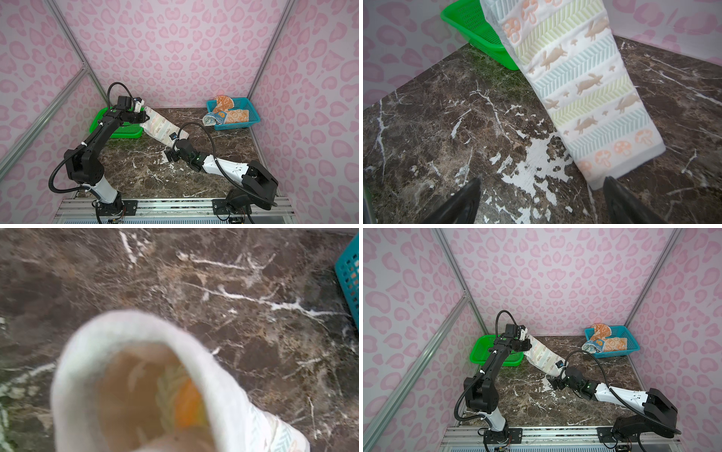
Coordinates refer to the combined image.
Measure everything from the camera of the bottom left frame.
I'd like the distance from the camera to point (55, 283). about 13 inches
Measure point (0, 250) to point (55, 283), straight line. about 2 inches
the depth at point (42, 421)? about 11 inches
How far from the camera would you say point (167, 276) is? about 15 inches
